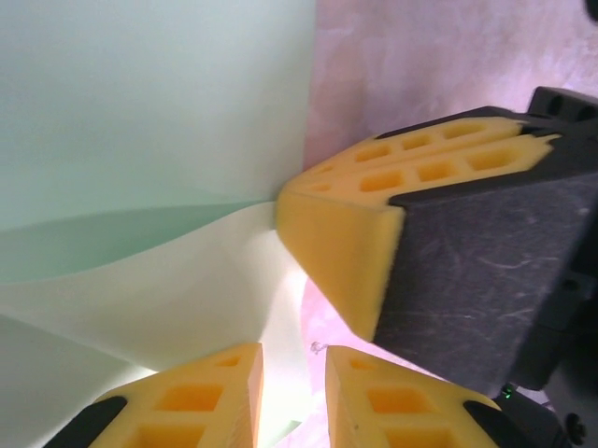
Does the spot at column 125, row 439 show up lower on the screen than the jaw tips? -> yes
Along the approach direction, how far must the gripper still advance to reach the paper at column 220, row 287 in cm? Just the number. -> 1.6
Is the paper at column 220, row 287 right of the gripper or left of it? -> left
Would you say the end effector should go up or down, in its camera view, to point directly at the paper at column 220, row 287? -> up
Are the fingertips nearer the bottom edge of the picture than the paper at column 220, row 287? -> yes
